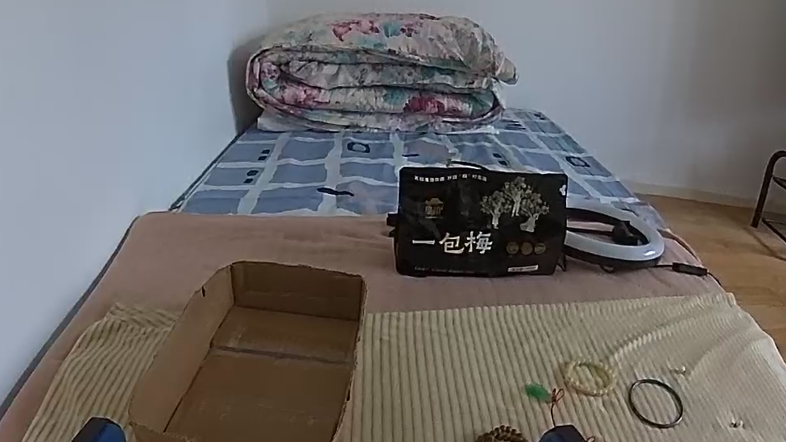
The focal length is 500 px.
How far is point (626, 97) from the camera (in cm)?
161.1
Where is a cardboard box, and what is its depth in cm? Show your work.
Position in the image: (246, 389)
Edges: (160, 349), (348, 391)
Apparent size = √((348 − 160)² + (391 − 349)²) = 193 px
True size ≈ 18.6 cm
Distance from the camera = focal length × true size / apparent size = 500 × 18.6 / 193 = 48.2 cm
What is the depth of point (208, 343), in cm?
53.0
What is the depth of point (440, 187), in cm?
62.1
